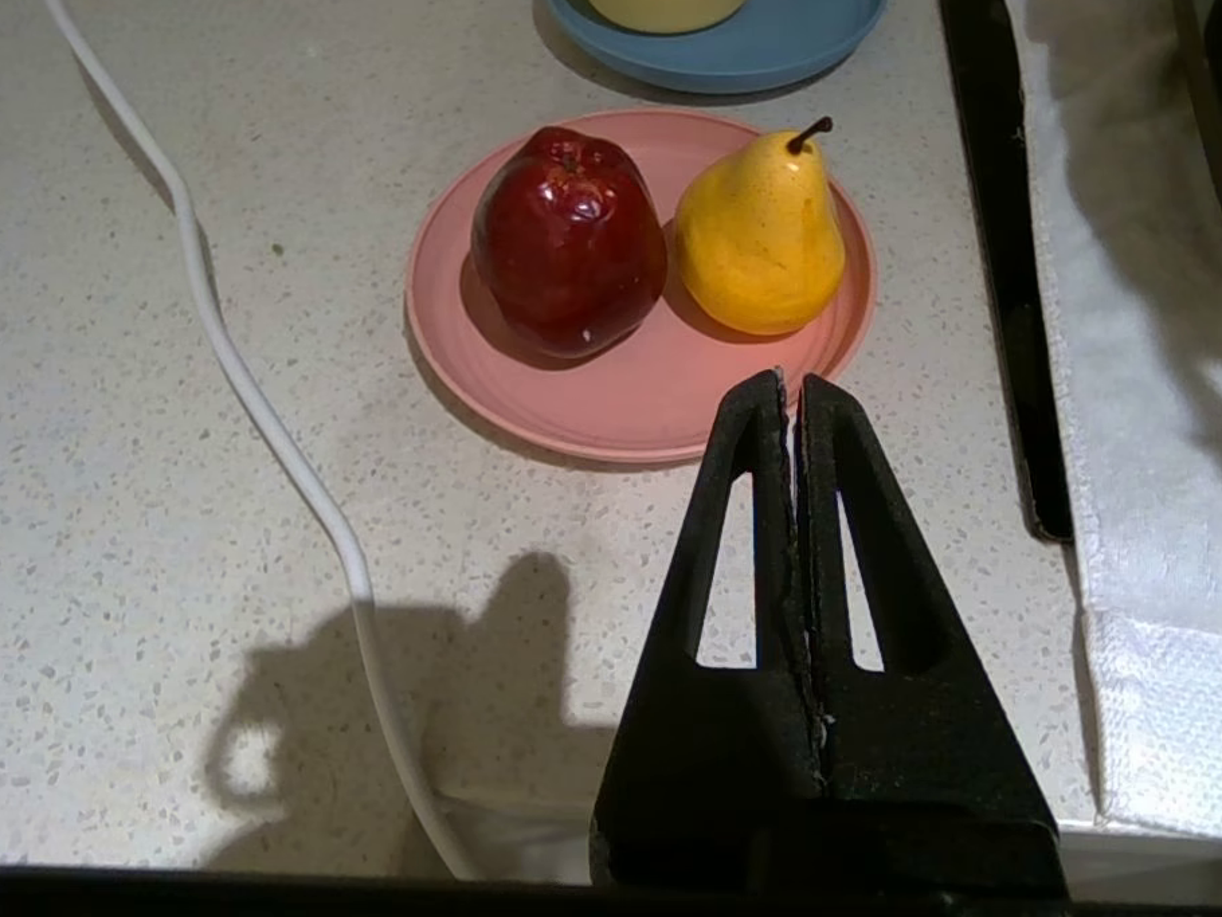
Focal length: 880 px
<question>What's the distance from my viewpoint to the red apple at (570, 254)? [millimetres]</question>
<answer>Approx. 318 mm</answer>
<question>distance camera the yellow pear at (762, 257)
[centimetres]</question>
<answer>Approx. 34.0 cm</answer>
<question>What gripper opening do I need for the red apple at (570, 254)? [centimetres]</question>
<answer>Approx. 7.0 cm</answer>
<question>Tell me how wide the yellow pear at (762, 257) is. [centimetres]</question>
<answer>Approx. 6.4 cm</answer>
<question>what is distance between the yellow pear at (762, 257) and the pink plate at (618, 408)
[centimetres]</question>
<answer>Approx. 8.4 cm</answer>
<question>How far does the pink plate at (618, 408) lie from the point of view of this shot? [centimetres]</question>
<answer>Approx. 35.9 cm</answer>
